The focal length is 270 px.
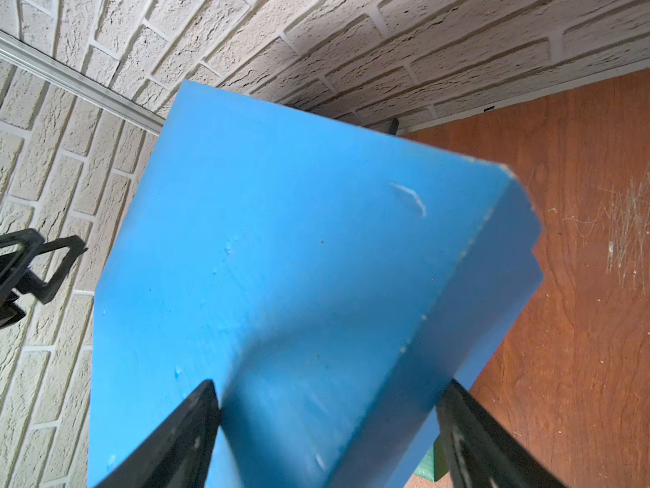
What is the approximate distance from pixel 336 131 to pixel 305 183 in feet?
0.066

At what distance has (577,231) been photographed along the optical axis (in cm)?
31.2

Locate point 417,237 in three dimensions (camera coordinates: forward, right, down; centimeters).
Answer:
(6.7, 2.3, -0.2)

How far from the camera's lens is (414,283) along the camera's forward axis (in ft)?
0.214

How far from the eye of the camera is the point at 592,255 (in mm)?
299

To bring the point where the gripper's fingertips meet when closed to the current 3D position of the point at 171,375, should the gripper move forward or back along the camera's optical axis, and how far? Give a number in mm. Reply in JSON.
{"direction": "forward", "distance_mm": 34}

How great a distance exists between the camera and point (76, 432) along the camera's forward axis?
639 mm

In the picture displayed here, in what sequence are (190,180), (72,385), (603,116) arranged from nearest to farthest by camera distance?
(190,180), (603,116), (72,385)

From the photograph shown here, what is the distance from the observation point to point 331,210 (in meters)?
0.087

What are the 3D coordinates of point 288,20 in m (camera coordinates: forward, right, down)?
(0.380, -0.051, -0.292)

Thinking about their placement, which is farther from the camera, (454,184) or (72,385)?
(72,385)

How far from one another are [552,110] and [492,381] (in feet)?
1.101

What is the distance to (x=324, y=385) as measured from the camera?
7.4cm

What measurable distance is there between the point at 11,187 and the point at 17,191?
0.036ft

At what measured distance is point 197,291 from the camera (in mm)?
134

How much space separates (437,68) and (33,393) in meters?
0.959

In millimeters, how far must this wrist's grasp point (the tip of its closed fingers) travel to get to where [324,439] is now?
27

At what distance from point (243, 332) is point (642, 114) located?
0.462m

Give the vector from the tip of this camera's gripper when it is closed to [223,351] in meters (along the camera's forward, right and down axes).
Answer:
(0.011, -0.041, -0.011)

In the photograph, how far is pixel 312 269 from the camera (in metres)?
0.087

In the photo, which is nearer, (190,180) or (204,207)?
(204,207)

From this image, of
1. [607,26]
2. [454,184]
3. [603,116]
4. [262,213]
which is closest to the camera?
[454,184]

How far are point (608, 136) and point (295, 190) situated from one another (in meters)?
0.414

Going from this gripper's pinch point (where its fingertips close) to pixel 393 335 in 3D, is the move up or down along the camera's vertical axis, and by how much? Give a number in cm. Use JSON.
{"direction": "up", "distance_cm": 2.9}

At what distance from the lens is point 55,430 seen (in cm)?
61.4

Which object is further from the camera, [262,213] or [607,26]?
[607,26]

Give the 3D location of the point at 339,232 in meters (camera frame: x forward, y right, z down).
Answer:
(0.083, 0.004, -0.003)
